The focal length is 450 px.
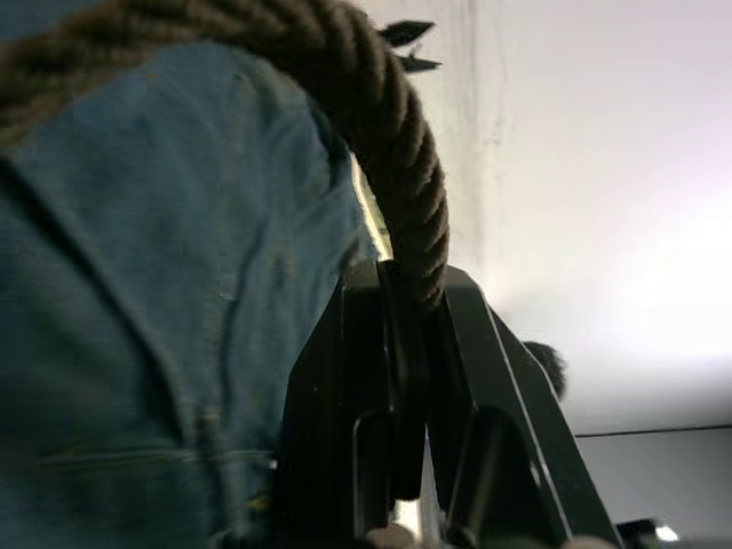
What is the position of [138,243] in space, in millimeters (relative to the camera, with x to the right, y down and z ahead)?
(-70, -10, 139)

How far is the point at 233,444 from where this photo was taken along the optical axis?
17.9cm

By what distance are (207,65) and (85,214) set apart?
11.6cm

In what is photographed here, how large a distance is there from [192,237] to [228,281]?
0.087ft

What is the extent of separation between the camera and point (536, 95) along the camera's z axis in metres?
0.745

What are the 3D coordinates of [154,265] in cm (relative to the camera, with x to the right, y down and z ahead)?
(-6.7, -0.3, 14.4)

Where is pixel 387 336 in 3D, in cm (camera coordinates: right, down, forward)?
(0.3, 0.9, 6.7)

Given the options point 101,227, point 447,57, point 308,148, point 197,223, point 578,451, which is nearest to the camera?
point 578,451

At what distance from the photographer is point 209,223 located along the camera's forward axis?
182 mm

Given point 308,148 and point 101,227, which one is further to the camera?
point 308,148

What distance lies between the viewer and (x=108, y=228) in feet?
0.419

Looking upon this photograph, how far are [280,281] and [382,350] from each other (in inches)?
7.03

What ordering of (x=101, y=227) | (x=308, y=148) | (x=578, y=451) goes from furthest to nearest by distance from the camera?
(x=308, y=148)
(x=101, y=227)
(x=578, y=451)

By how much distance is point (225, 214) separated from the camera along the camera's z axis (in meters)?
0.196

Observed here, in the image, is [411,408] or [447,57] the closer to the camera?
[411,408]

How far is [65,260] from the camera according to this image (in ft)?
0.378

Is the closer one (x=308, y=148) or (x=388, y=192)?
(x=388, y=192)

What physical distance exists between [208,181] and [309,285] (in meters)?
0.101

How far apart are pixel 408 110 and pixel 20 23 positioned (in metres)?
0.119

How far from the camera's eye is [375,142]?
63 mm

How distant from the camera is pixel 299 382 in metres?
0.065

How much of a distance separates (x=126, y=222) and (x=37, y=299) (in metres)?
0.037

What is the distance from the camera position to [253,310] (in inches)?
8.01
